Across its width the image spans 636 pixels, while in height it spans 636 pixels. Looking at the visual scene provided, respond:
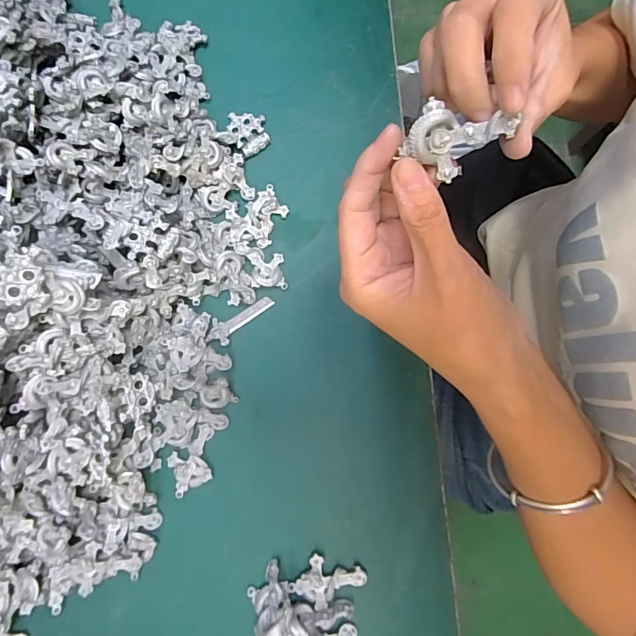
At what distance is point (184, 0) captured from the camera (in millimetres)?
387

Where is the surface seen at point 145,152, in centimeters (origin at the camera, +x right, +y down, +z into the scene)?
(-13.1, -12.7, 33.2)

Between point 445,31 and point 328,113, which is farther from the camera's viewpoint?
point 328,113

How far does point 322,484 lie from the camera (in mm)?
357

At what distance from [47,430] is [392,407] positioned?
0.240 m

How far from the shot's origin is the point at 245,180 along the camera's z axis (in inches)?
14.65

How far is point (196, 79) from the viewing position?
379 mm

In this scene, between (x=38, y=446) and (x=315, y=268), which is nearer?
(x=38, y=446)

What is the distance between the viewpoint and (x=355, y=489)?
0.355 m

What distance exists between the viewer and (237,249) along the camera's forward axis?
0.358 meters

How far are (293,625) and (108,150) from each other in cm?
35.1

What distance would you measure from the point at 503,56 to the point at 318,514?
31.6cm

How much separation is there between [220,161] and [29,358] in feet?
0.631

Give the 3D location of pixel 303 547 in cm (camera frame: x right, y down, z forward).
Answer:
(-1.0, 16.0, 35.3)

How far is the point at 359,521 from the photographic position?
0.353 m

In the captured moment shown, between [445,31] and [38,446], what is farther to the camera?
[38,446]

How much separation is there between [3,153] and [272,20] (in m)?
0.251

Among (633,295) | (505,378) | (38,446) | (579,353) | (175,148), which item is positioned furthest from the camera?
(175,148)

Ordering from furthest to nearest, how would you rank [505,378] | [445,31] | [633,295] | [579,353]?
[579,353] → [633,295] → [505,378] → [445,31]

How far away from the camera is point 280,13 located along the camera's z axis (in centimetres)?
38.6

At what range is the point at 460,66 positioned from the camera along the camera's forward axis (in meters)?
0.166

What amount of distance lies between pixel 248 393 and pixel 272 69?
0.920 ft

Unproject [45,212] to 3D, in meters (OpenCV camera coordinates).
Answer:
(-0.192, -0.076, 0.317)
